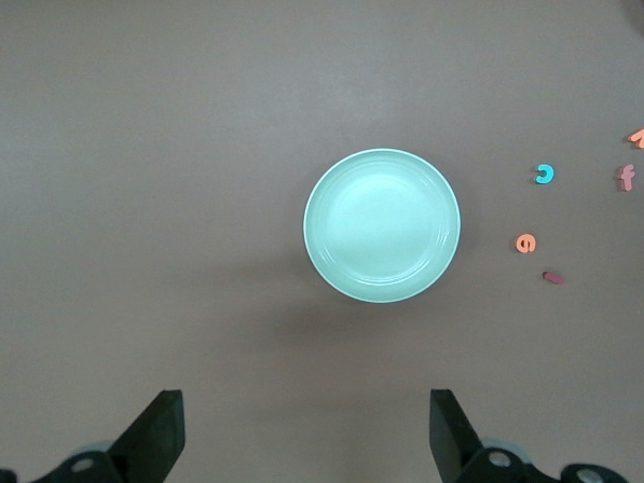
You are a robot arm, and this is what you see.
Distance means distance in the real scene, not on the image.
Please give distance of the spot at pixel x=545, y=358 from the spot at pixel x=230, y=328. Tell me briefly.

44.3 cm

Please report the distance between the lens and the spot at pixel x=448, y=67. Tell me briefly.

51.3 cm, roughly.

Measure how far the spot at pixel x=249, y=307 and the spot at pixel x=86, y=237 are from each other. Tell me briefly.

Approximately 23.6 cm.

Can you tell how far the spot at pixel x=353, y=358 is from the camera? Answer in a sentence.

The depth is 58.4 cm.

Can you tell how far the spot at pixel x=86, y=237 is from the camera? Answer in a sentence.

It's 56.4 cm away.

How far is the spot at pixel x=353, y=358 away from the spot at pixel x=206, y=289? Answer in a sentence.

I'd say 22.3 cm.

how far away is the spot at pixel x=206, y=289 from the camera in this shot
Tell me briefly.

Roughly 57.2 cm from the viewpoint.

